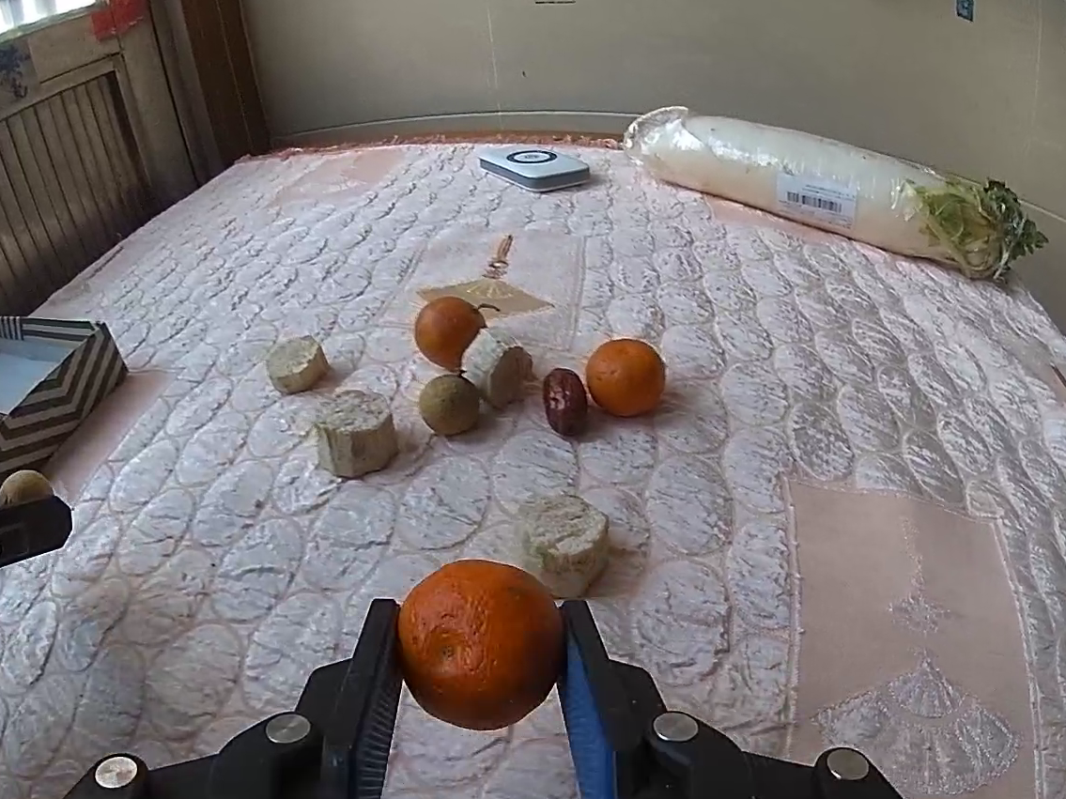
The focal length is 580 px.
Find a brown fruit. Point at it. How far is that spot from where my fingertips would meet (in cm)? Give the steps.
Where the fingertips would meet: at (471, 630), depth: about 12.9 cm
Brown fruit: at (452, 404), depth: about 21.8 cm
Forward = object depth - fingertip depth = 21.8 - 12.9 = 8.9 cm
Right of the fingertips: about -0.7 cm
Down from the fingertips: about -6.2 cm
Straight-line distance = sqrt(forward^2 + right^2 + down^2) = sqrt(8.9^2 + (-0.7)^2 + (-6.2)^2) = 10.9 cm
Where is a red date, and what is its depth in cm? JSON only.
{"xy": [564, 402], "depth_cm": 21.6}
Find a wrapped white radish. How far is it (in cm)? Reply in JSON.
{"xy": [821, 192], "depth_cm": 31.4}
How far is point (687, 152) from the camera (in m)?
0.36
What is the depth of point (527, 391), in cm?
24.4
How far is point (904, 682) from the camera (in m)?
0.13
